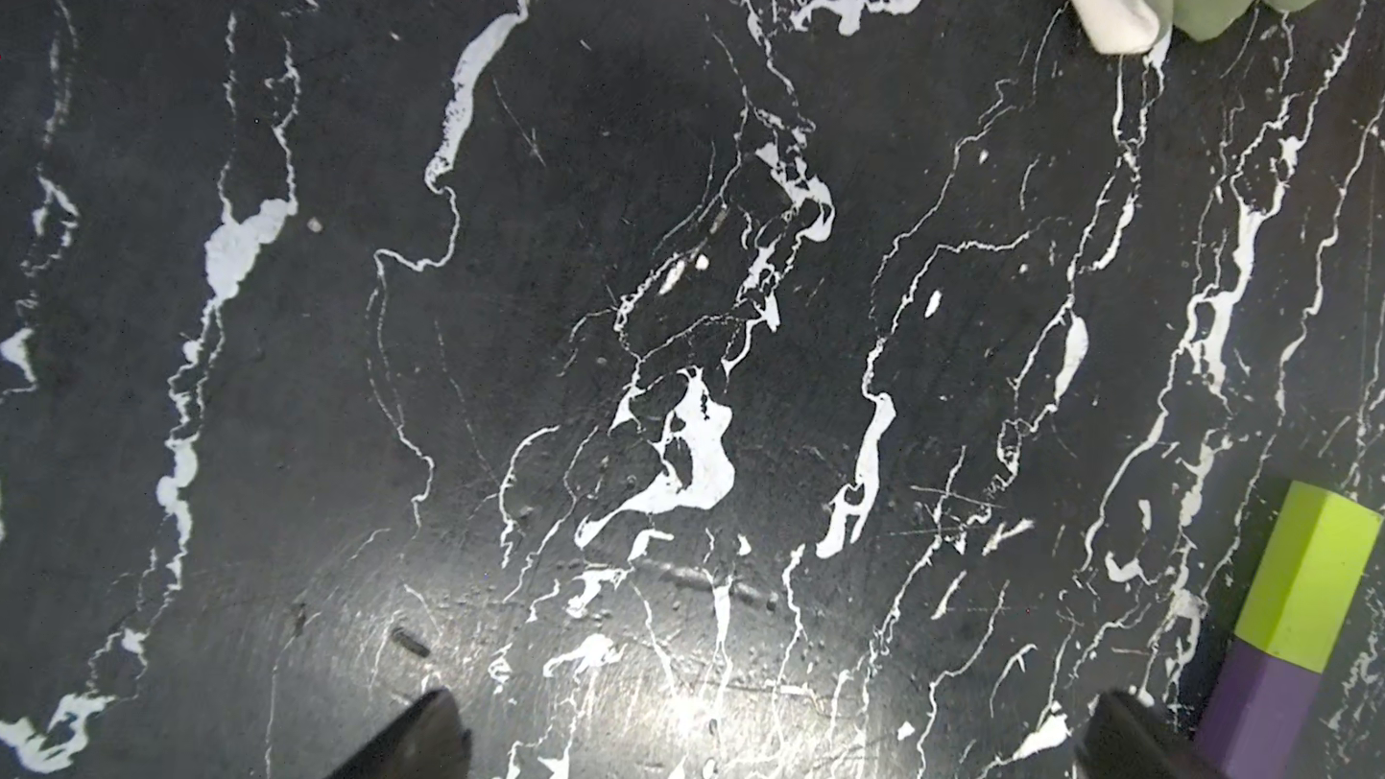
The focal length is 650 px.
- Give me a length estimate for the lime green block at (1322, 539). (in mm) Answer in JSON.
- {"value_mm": 59}
